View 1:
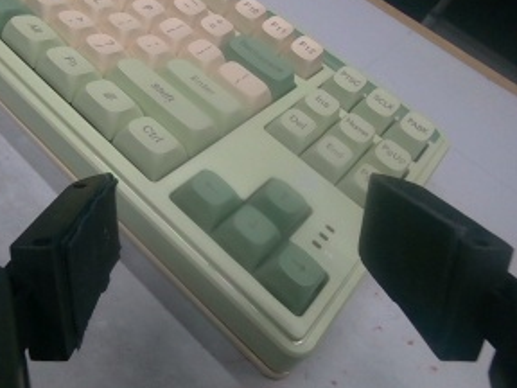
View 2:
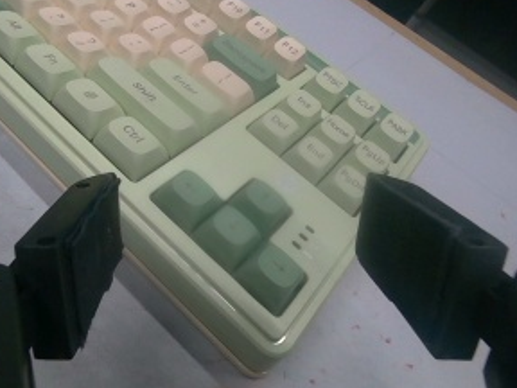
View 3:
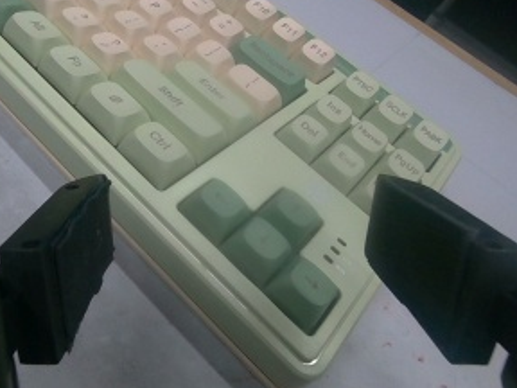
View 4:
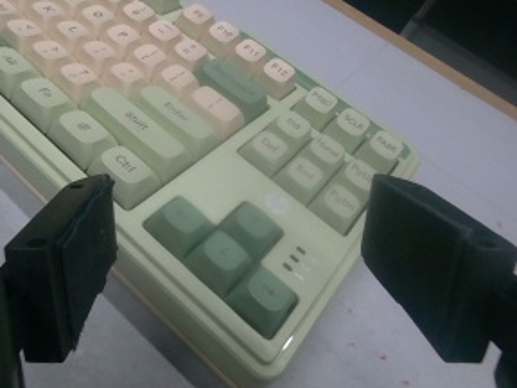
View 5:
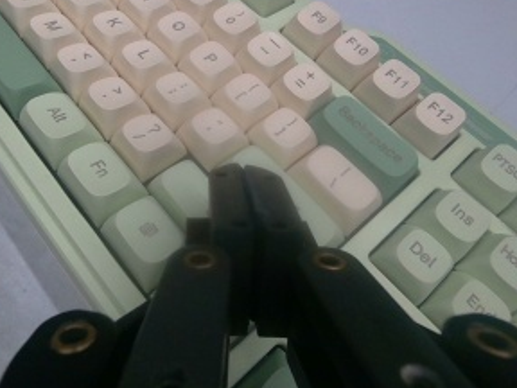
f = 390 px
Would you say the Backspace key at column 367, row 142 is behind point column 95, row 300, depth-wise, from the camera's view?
yes
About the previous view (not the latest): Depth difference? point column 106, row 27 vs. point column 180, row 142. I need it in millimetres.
32mm
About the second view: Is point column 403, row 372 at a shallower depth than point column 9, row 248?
no
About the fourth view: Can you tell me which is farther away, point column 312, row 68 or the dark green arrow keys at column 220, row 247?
point column 312, row 68
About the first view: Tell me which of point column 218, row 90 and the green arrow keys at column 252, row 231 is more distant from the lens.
point column 218, row 90
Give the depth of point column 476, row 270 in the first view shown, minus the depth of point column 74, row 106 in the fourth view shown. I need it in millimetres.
-76mm
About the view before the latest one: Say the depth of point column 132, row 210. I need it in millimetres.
137mm
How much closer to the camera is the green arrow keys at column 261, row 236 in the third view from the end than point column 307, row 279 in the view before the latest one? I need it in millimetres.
21mm
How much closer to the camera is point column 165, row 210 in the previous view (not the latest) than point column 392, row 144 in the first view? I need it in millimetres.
44mm
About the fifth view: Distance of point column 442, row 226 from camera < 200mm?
yes
